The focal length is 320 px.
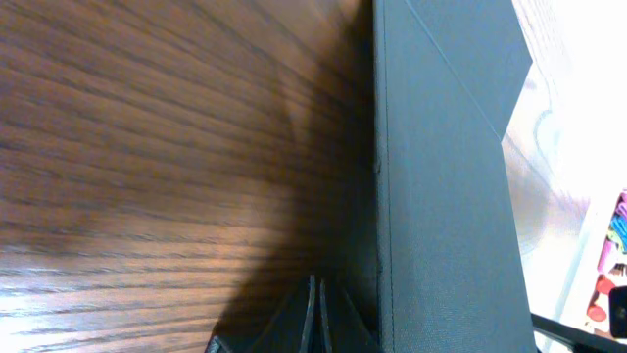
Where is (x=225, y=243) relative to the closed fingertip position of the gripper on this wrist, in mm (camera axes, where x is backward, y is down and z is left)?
(-26, -8, 33)

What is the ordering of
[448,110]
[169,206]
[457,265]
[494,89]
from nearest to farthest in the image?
[169,206]
[457,265]
[448,110]
[494,89]

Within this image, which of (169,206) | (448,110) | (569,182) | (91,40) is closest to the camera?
(91,40)

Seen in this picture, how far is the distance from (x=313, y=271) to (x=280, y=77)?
0.092 meters

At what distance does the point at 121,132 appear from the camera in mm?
90

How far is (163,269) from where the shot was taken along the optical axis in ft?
0.351

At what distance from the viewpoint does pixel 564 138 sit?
43.3 cm

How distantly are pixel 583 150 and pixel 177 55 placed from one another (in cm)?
66.3

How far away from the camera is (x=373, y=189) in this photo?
174 mm

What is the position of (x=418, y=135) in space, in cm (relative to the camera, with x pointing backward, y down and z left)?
(-14.8, -1.9, -4.8)

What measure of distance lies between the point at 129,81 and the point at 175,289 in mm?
71

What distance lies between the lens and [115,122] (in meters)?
0.088

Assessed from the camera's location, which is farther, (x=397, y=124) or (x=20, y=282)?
(x=397, y=124)

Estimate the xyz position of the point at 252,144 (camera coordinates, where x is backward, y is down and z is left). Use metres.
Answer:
(-0.119, -0.012, 0.024)

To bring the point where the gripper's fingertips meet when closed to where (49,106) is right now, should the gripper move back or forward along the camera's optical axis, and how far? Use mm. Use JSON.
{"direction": "back", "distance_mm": 17}

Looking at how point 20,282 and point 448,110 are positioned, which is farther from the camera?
point 448,110

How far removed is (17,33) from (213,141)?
0.053 metres

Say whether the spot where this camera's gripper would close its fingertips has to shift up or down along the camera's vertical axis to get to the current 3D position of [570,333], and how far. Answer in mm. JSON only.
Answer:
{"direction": "down", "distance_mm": 79}

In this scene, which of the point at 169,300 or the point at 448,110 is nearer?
the point at 169,300

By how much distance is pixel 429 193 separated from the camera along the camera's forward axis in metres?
0.147

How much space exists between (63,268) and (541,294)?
704mm

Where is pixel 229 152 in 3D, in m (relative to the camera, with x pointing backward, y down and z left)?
(-0.113, -0.009, 0.031)

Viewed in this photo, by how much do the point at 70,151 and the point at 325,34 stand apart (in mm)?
97

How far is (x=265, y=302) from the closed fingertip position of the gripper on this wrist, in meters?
0.055

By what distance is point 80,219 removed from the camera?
0.088 metres

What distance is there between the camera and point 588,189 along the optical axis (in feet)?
2.148

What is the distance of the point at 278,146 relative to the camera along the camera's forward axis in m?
0.127
